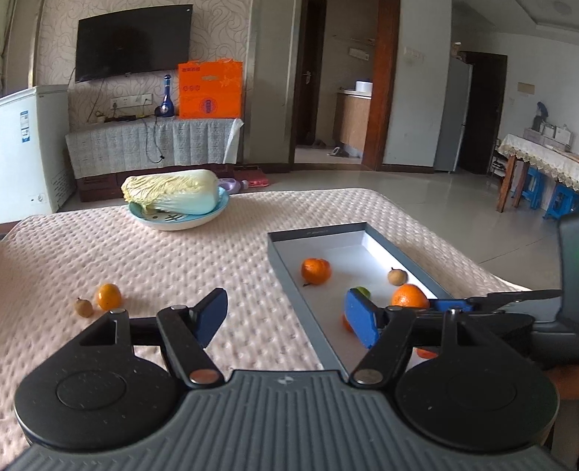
distance from camera to the longan near (83, 307)?
1: 106.9 centimetres
2: 41.6 centimetres
3: 25.9 centimetres
4: 66.6 centimetres
-> 3
What distance separates the pink quilted table near (139, 264) from the camera?
1: 37.1 centimetres
2: 80.9 centimetres
-> 1
Could you estimate how far the napa cabbage near (172, 191) is from the camera?
1: 78.4 centimetres
2: 16.7 centimetres
3: 27.9 centimetres
4: 46.8 centimetres
-> 4
